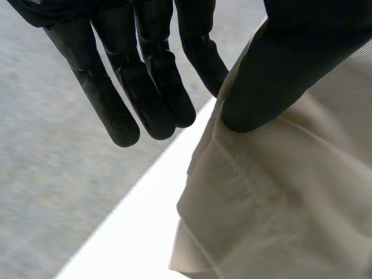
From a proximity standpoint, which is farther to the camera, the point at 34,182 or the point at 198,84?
the point at 198,84

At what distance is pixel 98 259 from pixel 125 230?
0.088m

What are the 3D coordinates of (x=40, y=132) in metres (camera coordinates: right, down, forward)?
(-0.358, -0.017, 0.564)

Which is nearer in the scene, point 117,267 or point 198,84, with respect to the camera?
point 117,267

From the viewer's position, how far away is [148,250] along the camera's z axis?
0.446m

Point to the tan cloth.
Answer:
(292, 205)

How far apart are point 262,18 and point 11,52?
2.705 feet

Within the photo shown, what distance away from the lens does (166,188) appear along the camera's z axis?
56.0 cm

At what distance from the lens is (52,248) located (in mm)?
593

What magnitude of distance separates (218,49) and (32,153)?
2.103 feet

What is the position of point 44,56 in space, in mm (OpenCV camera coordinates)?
(-342, -201, 559)

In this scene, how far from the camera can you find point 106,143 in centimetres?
64.1

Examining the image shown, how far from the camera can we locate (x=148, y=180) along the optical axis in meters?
0.653

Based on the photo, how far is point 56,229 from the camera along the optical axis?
59.6 centimetres

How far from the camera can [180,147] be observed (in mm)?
674

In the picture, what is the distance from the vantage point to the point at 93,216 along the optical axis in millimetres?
639

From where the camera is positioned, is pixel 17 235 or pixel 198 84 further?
pixel 198 84

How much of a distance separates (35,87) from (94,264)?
44.3cm
